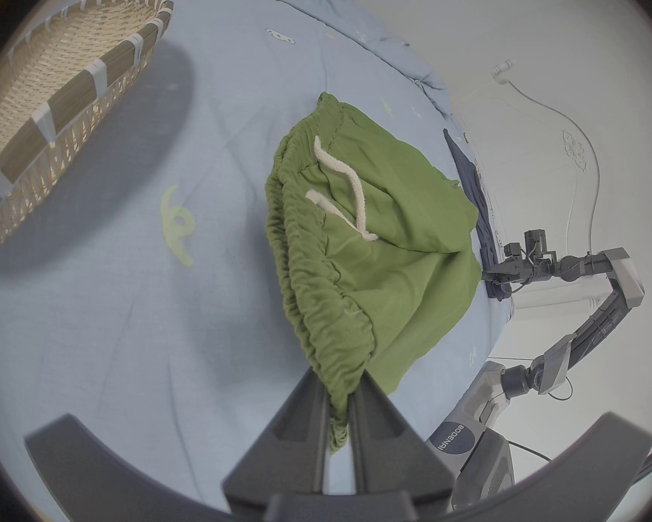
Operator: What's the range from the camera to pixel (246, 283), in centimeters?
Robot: I'd estimate 12.6 cm.
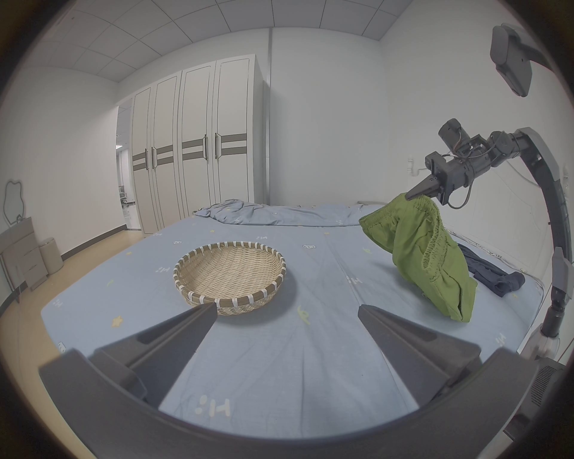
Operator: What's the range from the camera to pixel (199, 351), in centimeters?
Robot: I'd estimate 21.5 cm.
